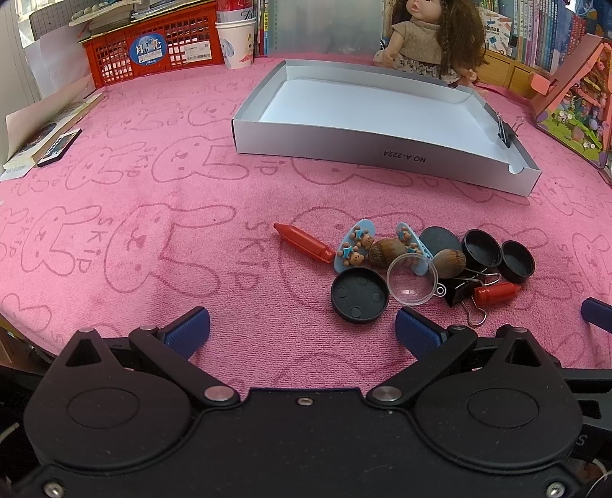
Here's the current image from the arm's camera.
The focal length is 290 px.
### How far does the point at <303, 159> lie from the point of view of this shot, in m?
About 0.245 m.

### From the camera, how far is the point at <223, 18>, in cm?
About 37.2 cm.

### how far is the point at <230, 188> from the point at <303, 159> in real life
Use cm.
About 7.0 cm.

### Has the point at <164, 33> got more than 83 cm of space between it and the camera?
No.

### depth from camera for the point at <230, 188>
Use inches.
About 8.7 in.

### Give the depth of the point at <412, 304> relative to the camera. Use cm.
About 15.0 cm.

